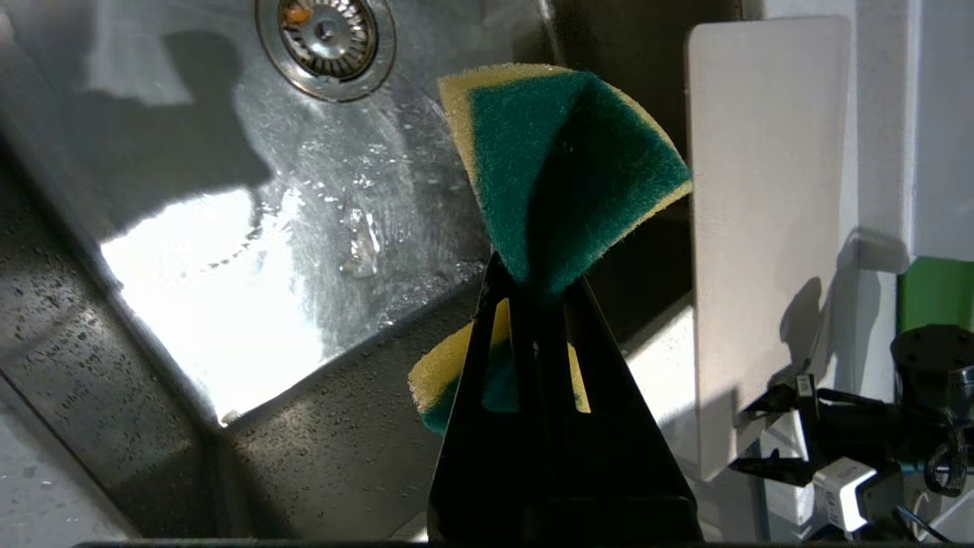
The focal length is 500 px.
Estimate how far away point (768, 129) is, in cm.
40.3
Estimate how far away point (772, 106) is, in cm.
40.2
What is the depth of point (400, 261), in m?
0.474
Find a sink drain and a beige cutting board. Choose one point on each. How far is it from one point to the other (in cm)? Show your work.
Sink drain: at (326, 36), depth ≈ 41.4 cm
Beige cutting board: at (765, 65), depth ≈ 38.6 cm
Difference across the image ≈ 35.6 cm
Depth difference = 41.4 − 38.6 = 2.8 cm
Distance = √(difference across the image² + depth difference²) = √(35.6² + 2.8²) = 35.7 cm
